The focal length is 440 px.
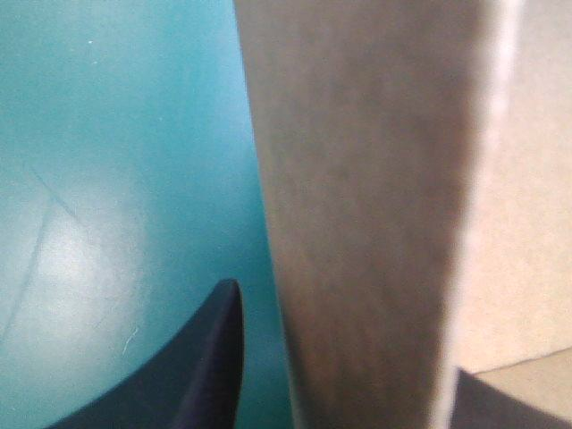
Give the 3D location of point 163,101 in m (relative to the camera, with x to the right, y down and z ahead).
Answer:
(-0.072, -0.055, 0.269)

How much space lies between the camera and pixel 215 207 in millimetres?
267

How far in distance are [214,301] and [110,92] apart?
207mm

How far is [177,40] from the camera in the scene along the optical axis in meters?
0.271

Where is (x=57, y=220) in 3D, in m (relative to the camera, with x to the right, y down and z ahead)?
(-0.132, 0.016, 0.262)

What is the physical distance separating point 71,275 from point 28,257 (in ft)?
0.090

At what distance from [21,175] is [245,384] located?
0.181 meters

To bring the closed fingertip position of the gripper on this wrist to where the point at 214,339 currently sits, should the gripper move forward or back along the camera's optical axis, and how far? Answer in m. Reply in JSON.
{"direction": "back", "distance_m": 0.034}

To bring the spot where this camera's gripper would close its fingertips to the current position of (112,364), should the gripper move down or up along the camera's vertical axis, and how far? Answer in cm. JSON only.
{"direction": "down", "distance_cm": 6.9}

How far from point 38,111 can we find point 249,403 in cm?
21.4

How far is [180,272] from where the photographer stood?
26.5 cm

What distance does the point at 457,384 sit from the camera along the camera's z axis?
6.8 centimetres

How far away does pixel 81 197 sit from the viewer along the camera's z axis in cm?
26.4

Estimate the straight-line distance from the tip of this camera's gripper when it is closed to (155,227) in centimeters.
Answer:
16.5

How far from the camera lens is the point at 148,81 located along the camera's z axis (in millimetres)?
269

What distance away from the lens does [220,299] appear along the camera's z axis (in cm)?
10.1

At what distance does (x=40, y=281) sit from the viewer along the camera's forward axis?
260 mm

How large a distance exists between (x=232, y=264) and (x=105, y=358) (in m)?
0.092

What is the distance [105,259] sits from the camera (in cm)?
26.3

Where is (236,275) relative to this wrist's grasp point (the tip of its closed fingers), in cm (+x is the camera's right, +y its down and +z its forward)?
(-2.9, 1.9, 14.7)

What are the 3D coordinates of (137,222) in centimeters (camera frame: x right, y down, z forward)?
(-8.7, 1.8, 26.5)

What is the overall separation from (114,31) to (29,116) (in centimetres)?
7.1
